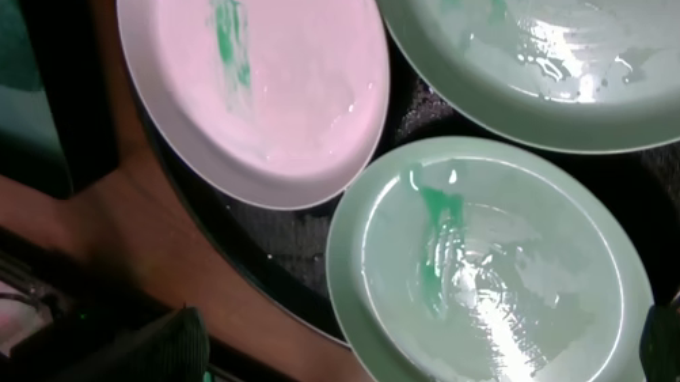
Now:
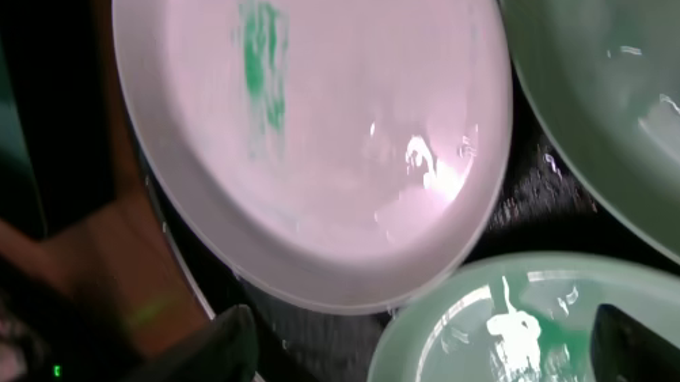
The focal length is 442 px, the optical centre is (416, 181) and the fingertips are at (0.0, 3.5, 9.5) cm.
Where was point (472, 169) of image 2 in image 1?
[376, 95]
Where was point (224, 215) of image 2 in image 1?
[213, 157]
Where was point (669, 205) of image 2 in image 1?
[488, 100]
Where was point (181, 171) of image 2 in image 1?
[178, 128]
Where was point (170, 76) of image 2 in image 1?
[162, 56]
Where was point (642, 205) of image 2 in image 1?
[472, 101]
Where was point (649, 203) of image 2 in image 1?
[476, 99]
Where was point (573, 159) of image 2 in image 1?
[428, 78]
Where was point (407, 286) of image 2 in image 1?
[344, 182]
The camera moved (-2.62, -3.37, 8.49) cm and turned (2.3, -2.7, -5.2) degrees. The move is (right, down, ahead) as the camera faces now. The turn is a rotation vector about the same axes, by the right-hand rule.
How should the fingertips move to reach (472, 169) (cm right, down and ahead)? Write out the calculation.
Same point in image 1: (376, 95)
Lens distortion: small
Corrected for the turn = (376, 95) rotated by (-2.3, 2.7, 5.2) degrees = (404, 111)
Shift in x = 404 - 472 = -68 px
Pixels from centre = 404 - 416 = -12 px
Depth = (focal length × move right - pixels from centre × move ahead) / shift = (442 × (-2.62) - (-12) × 8.49) / (-68) = (-1158.04 - (-101.88)) / (-68) = -1056.16 / (-68) = 15.5 cm
Right of the camera = (x - centre x) × depth / focal length = (472 - 416) × 15.5 / 442 = 2.0 cm
Down from the camera = (y - centre y) × depth / focal length = (169 - 181) × 15.5 / 442 = -0.4 cm
Offset = (right, down, depth) - fingertips = (2.0, -0.4, 15.5) - (0.0, 3.5, 9.5) = (2.0, -3.9, 6.0) cm
Between the fingers? no
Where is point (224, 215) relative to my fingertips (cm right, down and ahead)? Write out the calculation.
Same point in image 1: (213, 157)
Lens distortion: small
Corrected for the turn = (213, 157) rotated by (-2.3, 2.7, 5.2) degrees = (240, 158)
Shift in y = 158 - 215 = -57 px
Pixels from centre = 158 - 181 = -23 px
Depth = (focal length × move down - pixels from centre × move ahead) / shift = (442 × (-3.37) - (-23) × 8.49) / (-57) = (-1489.54 - (-195.27)) / (-57) = -1294.27 / (-57) = 22.7 cm
Right of the camera = (x - centre x) × depth / focal length = (224 - 416) × 22.7 / 442 = -9.9 cm
Down from the camera = (y - centre y) × depth / focal length = (215 - 181) × 22.7 / 442 = 1.7 cm
Offset = (right, down, depth) - fingertips = (-9.9, 1.7, 22.7) - (0.0, 3.5, 9.5) = (-9.9, -1.8, 13.2) cm
Between the fingers? no
